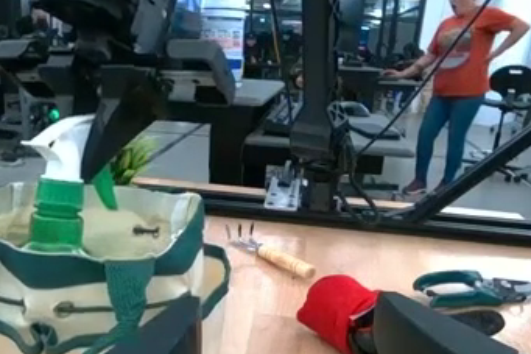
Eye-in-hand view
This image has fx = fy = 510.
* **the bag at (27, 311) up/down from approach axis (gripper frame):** down 5 centimeters
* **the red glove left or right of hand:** right
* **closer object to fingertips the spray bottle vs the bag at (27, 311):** the bag
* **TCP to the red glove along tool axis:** 29 centimeters
